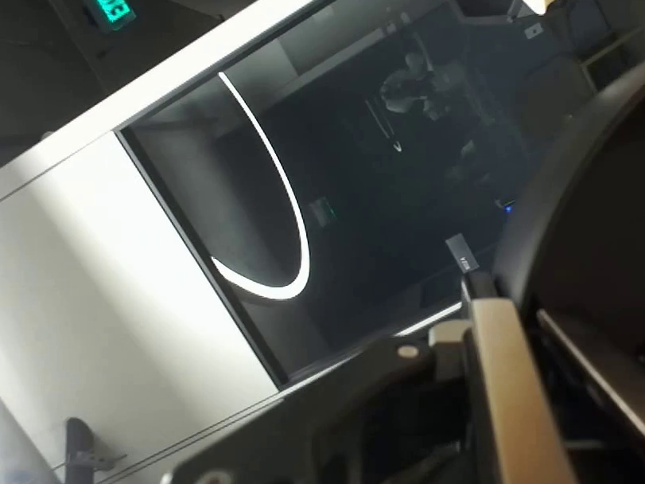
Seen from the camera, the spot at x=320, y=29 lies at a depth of 376.9 centimeters.
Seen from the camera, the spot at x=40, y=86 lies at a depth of 533.4 centimeters.
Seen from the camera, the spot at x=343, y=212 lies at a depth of 390.8 centimeters.
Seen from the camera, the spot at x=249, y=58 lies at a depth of 390.6 centimeters.
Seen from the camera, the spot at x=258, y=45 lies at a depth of 352.8 centimeters.
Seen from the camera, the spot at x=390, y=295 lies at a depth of 388.5 centimeters.
